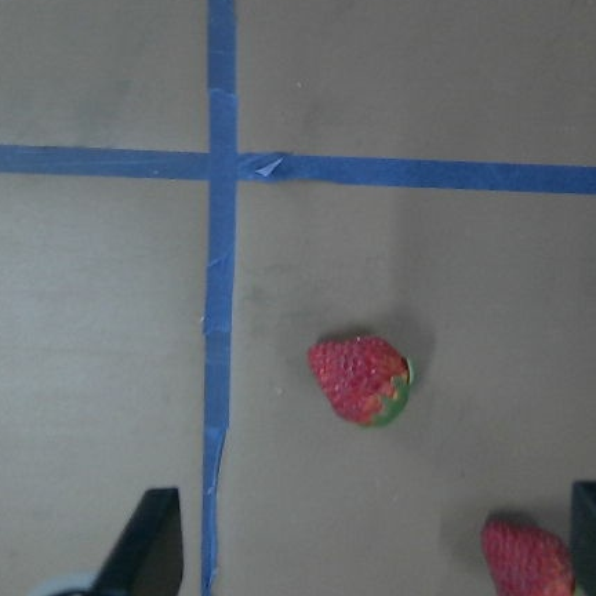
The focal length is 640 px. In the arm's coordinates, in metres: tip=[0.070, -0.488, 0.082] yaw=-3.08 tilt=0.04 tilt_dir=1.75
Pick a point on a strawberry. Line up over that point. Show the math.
Strawberry: at (366, 380)
Spot straight below the gripper: (359, 412)
Offset right in the image ≈ 0.002 m
Offset up in the image ≈ 0.011 m
Image right, in the arm's axes = (cos(yaw), sin(yaw)) = (cos(-3.08), sin(-3.08)) = (-0.998, -0.062)
Image up, in the arm's axes = (-sin(yaw), cos(yaw)) = (0.062, -0.998)
Move = offset right × image right + offset up × image up = 0.002 × (-0.998, -0.062) + 0.011 × (0.062, -0.998) = (-0.001, -0.011) m
Goal = tip + move = (0.070, -0.488) + (-0.001, -0.011) = (0.069, -0.499) m
Distance to move = √((-0.001)² + (-0.011)²) = 0.011 m
Lined up before moving (within 0.02 m)? 0.011 < 0.02, so yes
